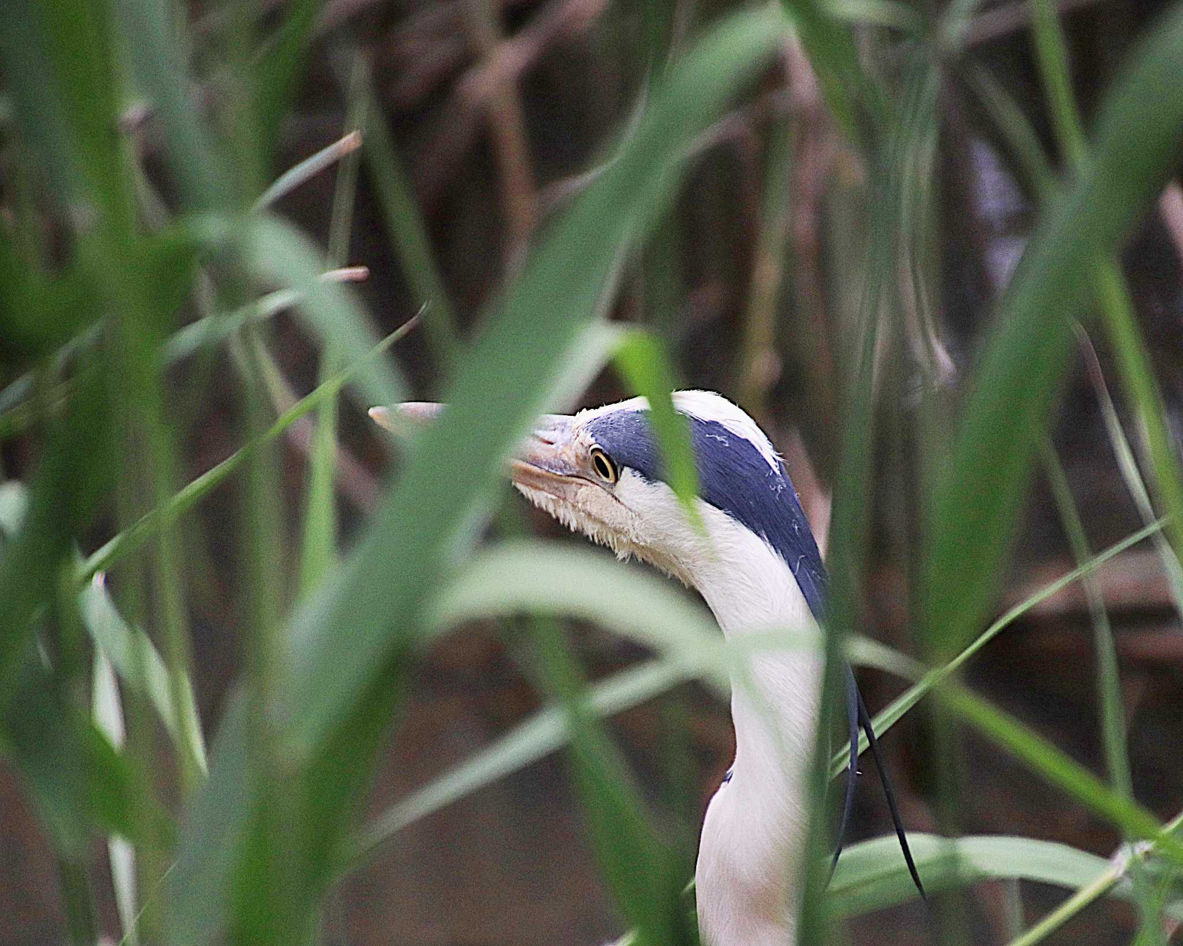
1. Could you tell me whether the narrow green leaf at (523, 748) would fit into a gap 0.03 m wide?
yes
